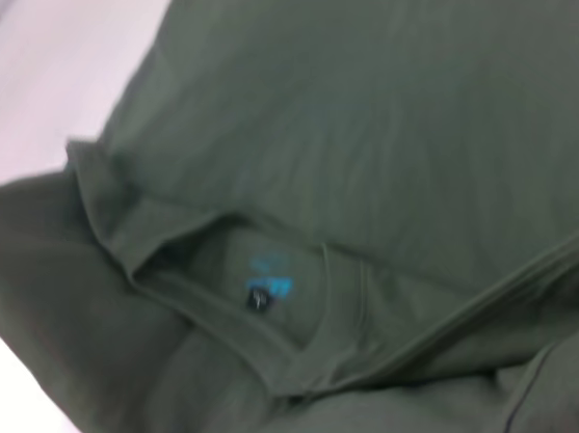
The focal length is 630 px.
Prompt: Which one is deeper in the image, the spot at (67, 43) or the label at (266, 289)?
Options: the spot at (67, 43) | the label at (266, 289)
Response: the spot at (67, 43)

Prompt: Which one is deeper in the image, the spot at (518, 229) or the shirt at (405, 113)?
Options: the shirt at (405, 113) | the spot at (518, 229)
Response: the shirt at (405, 113)

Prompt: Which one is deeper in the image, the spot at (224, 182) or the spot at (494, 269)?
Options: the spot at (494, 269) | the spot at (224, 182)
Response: the spot at (224, 182)

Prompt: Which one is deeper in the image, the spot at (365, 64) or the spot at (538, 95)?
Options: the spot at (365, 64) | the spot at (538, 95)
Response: the spot at (365, 64)

